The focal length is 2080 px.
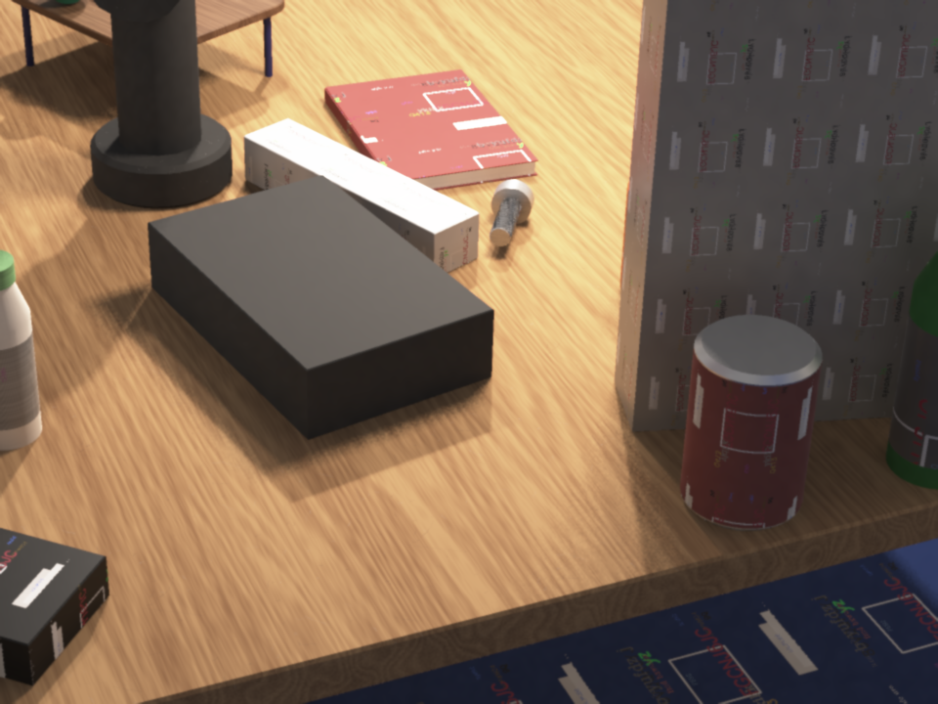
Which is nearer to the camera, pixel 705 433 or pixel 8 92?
pixel 705 433

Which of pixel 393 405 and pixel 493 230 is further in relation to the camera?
pixel 493 230

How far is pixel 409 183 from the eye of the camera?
1512 millimetres

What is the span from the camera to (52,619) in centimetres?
110.3

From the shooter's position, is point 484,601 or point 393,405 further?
point 393,405

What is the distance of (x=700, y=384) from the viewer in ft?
3.93

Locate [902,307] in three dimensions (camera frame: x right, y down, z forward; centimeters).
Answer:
(27.0, -2.8, 129.1)

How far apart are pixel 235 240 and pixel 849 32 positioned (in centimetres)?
44.7

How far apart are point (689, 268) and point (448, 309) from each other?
0.17m

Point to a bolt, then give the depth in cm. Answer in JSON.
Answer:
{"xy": [509, 209], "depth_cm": 151.5}

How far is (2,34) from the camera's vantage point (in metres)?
1.81

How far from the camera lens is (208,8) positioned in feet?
5.54

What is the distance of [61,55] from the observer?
1.77 m

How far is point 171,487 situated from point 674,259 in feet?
1.09

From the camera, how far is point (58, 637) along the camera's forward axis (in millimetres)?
1114

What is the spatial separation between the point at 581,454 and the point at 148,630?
0.996 ft

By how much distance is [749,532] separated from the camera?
123.0 cm

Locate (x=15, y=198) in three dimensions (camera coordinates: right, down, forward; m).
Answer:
(-0.340, -0.115, 1.557)
